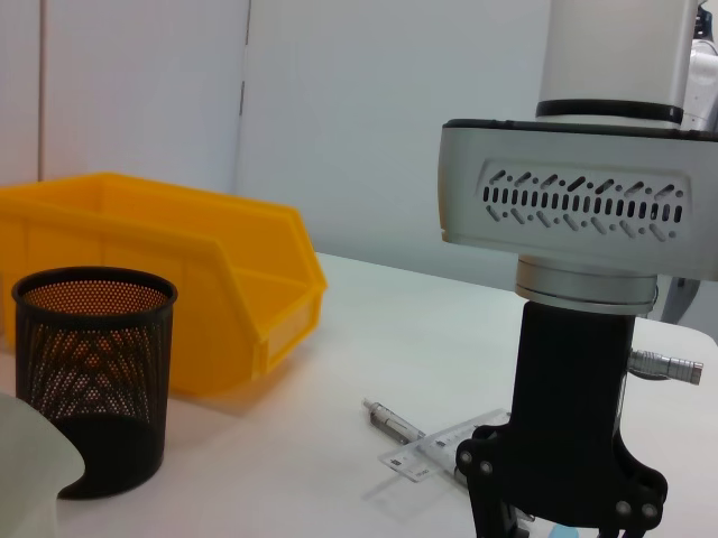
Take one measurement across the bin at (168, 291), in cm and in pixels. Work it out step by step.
Actual span ≈ 13.0 cm
Edge pixels: (95, 267), (95, 498)
Apparent span = 498 - 267 = 231 px
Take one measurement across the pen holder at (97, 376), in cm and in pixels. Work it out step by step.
Actual span ≈ 13.0 cm
Edge pixels: (94, 267), (94, 498)
Apparent span = 498 - 267 = 231 px
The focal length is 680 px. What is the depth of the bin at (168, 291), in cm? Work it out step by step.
Distance = focal length * actual span / apparent span = 680 * 13.0 / 231 = 38.3 cm
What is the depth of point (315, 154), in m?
0.922
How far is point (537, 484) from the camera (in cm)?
25.3
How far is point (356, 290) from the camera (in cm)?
76.5
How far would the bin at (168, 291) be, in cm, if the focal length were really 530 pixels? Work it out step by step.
Distance = focal length * actual span / apparent span = 530 * 13.0 / 231 = 29.8 cm
